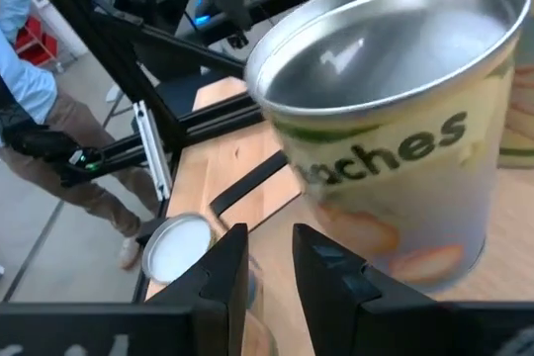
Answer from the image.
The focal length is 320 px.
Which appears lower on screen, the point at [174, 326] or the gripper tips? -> the point at [174, 326]
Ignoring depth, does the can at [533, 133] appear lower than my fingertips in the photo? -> no
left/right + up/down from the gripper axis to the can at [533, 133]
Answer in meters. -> 0.105 meters to the right; 0.029 meters up
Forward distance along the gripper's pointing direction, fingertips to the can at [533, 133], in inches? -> ~1.1 inches
